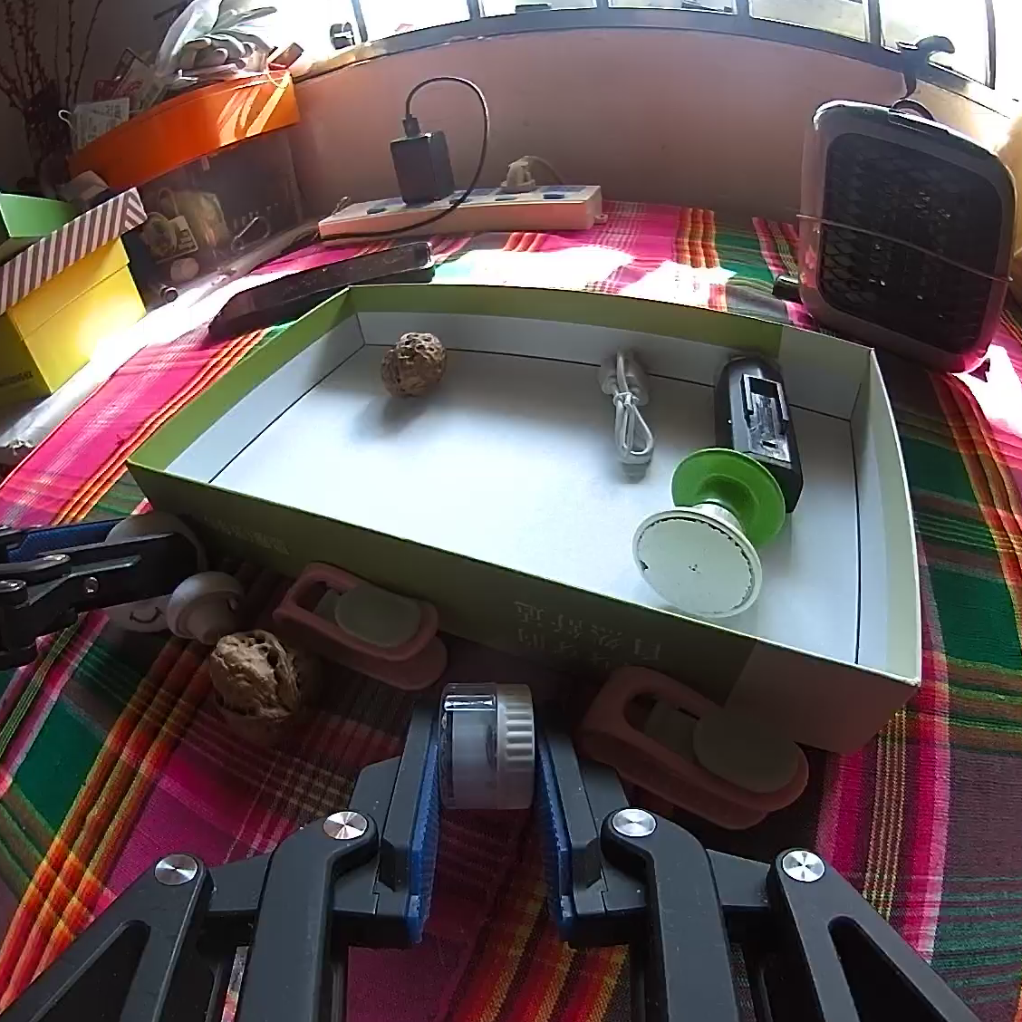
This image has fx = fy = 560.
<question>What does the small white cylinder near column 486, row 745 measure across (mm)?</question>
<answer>18</answer>
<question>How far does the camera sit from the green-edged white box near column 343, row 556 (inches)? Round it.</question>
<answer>5</answer>
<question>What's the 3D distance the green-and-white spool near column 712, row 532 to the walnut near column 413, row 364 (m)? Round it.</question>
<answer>0.14</answer>
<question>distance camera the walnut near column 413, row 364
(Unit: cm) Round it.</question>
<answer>21</answer>
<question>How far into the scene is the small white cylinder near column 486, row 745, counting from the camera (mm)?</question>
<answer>105</answer>
